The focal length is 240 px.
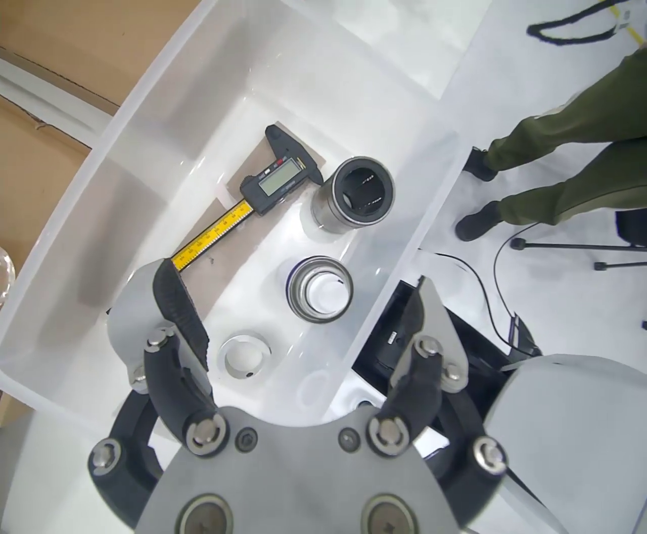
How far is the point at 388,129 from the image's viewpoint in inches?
8.32

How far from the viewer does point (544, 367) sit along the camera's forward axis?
0.317 meters

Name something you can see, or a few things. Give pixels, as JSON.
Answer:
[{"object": "clear bin", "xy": [323, 66]}]

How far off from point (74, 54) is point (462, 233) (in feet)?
4.182

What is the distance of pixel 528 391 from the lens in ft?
1.031

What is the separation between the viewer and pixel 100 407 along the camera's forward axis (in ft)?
0.714

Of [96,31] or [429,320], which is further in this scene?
[96,31]

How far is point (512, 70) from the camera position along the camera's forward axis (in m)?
1.127

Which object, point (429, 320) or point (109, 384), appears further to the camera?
point (109, 384)

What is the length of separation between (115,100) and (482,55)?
1656 mm

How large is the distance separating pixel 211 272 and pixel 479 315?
0.800 m

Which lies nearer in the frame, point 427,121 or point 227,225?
point 427,121

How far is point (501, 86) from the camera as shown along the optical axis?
1117 millimetres

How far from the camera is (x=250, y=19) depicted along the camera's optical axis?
161 mm

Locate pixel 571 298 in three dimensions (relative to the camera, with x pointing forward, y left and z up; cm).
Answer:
(118.7, -141.3, -15.2)

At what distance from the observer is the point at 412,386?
75 millimetres

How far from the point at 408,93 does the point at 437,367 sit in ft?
0.581

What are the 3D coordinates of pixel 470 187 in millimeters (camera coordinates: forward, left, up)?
(1098, -767, 385)
